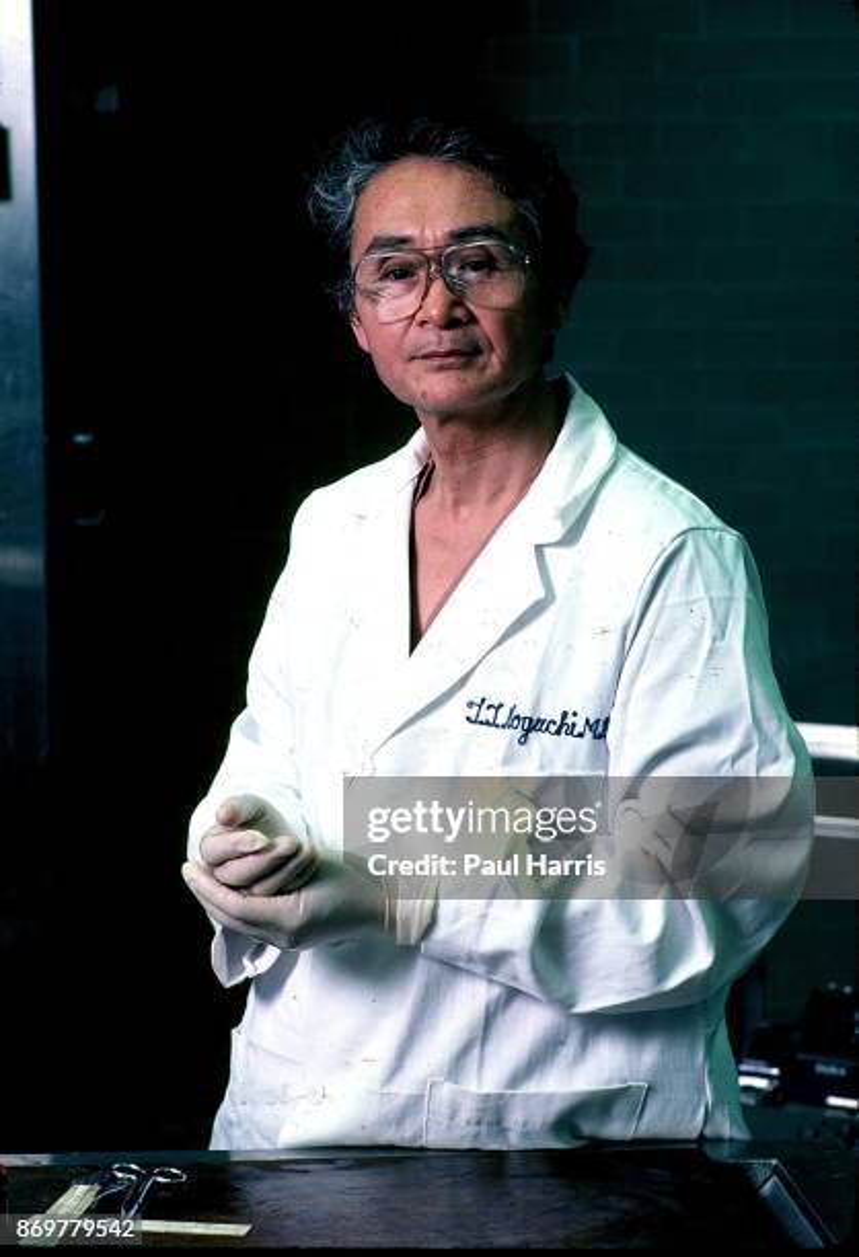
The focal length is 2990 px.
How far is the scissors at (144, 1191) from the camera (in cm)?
197.4
